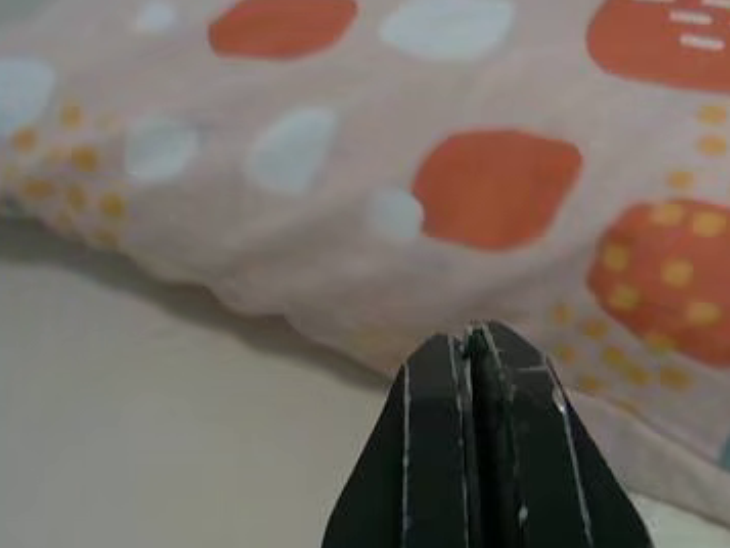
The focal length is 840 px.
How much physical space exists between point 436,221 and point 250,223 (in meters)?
0.09

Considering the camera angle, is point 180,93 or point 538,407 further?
point 180,93

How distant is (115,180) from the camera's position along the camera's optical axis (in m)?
0.40

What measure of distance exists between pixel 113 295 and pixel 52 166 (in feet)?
0.31

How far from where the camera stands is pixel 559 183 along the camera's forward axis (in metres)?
0.30

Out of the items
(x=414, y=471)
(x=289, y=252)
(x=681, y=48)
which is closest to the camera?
(x=414, y=471)

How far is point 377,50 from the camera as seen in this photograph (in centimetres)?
35.9

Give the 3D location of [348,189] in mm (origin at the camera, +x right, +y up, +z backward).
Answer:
(-6, 34, -340)

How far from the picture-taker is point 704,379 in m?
0.27

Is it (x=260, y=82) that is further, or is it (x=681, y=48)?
(x=260, y=82)

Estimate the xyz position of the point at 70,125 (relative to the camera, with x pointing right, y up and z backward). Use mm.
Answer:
(-145, 73, -418)

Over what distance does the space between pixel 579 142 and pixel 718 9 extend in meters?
0.09

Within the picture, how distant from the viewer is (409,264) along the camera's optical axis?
1.072ft

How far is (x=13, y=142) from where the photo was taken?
0.44m

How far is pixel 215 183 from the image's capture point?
0.37 meters

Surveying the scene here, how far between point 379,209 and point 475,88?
62 mm

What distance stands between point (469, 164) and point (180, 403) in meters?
0.20

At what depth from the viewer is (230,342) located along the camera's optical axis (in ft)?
1.47

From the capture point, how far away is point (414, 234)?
32.4 centimetres

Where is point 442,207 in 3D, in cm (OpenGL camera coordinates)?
(3.0, 2.5, -31.9)

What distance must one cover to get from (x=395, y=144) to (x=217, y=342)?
0.17 metres

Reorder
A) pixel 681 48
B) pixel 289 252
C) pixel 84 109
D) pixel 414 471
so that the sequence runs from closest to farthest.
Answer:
1. pixel 414 471
2. pixel 681 48
3. pixel 289 252
4. pixel 84 109

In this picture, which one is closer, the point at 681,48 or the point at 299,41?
the point at 681,48
